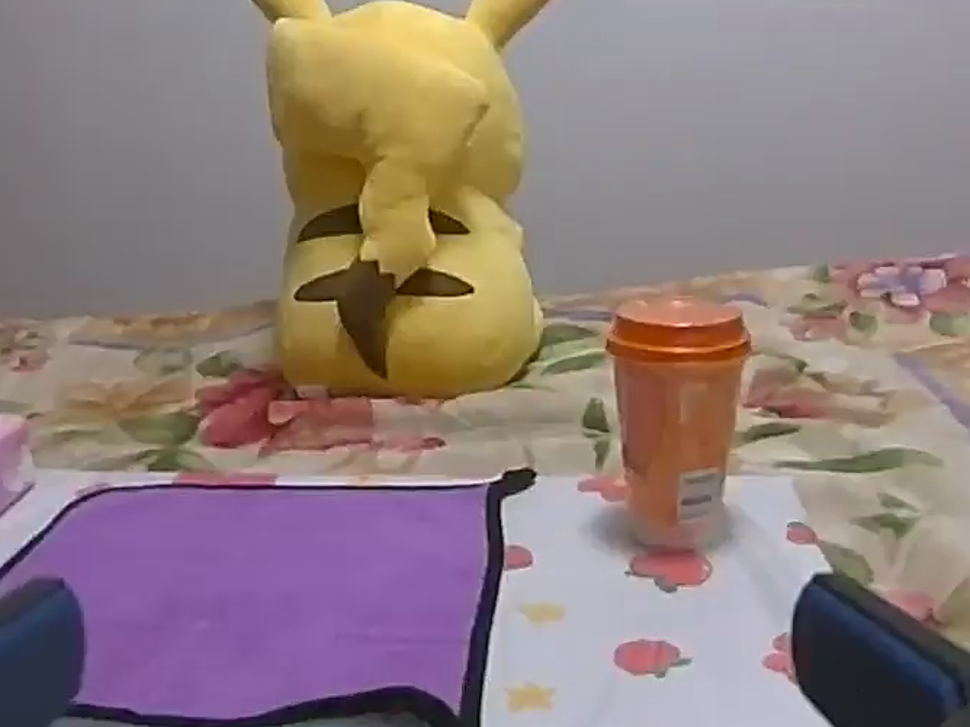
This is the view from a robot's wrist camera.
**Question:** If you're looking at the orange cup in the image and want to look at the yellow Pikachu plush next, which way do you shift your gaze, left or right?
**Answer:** Left

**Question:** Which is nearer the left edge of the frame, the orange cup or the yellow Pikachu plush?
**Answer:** The yellow Pikachu plush

